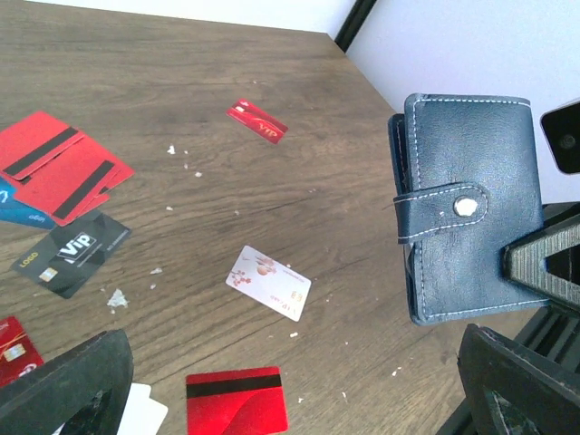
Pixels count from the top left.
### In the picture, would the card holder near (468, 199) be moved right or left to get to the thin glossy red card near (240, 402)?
left

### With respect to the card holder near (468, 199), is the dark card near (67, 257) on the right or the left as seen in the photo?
left

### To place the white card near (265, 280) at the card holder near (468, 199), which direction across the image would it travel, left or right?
right

